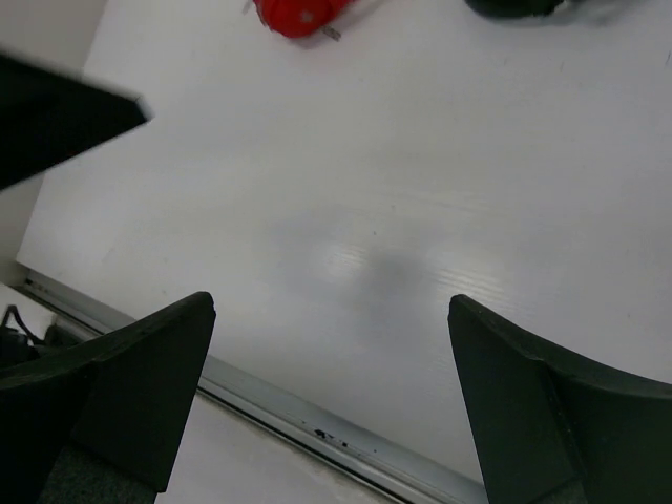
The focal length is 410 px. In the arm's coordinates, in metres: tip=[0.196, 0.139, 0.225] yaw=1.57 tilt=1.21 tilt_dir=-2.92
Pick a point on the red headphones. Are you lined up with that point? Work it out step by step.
Red headphones: at (292, 18)
Spot straight below the gripper: (471, 337)
Gap right in the image ≈ -0.150 m
Gap up in the image ≈ 0.337 m
Image right, in the arm's axes = (cos(yaw), sin(yaw)) = (cos(1.57), sin(1.57)) = (0.001, 1.000)
Image up, in the arm's axes = (-sin(yaw), cos(yaw)) = (-1.000, 0.001)
Move = gap right · image right + gap up · image up = -0.150 · (0.001, 1.000) + 0.337 · (-1.000, 0.001) = (-0.337, -0.150) m
New position = tip + move = (0.196, 0.139) + (-0.337, -0.150) = (-0.141, -0.011) m
Distance to move = √((-0.337)² + (-0.150)²) = 0.369 m
Lined up (within 0.02 m)? 0.369 ≥ 0.02, so no
